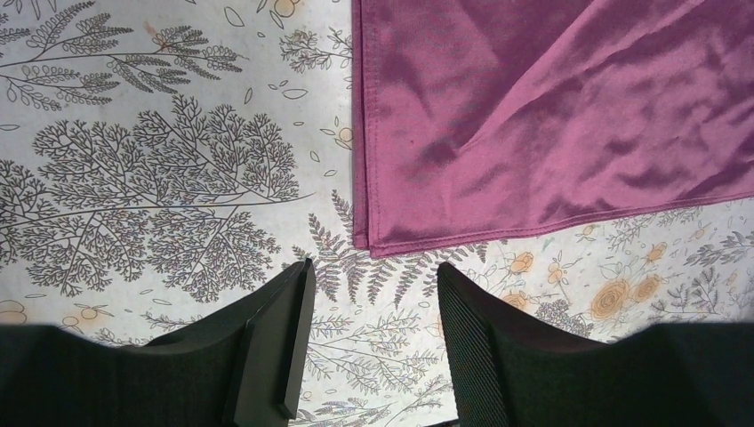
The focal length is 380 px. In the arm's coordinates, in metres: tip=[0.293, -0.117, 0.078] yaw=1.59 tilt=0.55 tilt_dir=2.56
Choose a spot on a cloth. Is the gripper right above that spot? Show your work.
Cloth: at (558, 117)
Going straight down, the gripper lands at: (333, 203)
Offset right in the picture ~ 0.139 m
Offset up in the picture ~ 0.039 m
Picture right, in the arm's axes = (cos(yaw), sin(yaw)) = (cos(1.59), sin(1.59)) = (-0.019, 1.000)
Picture up, in the arm's axes = (-sin(yaw), cos(yaw)) = (-1.000, -0.019)
Move = offset right * picture right + offset up * picture up = 0.139 * (-0.019, 1.000) + 0.039 * (-1.000, -0.019) = (-0.042, 0.138) m
Target = tip + move = (0.293, -0.117) + (-0.042, 0.138) = (0.251, 0.021) m
Length of the move = sqrt((-0.042)**2 + 0.138**2) = 0.144 m
Lined up (within 0.02 m)? 0.144 >= 0.02, so no
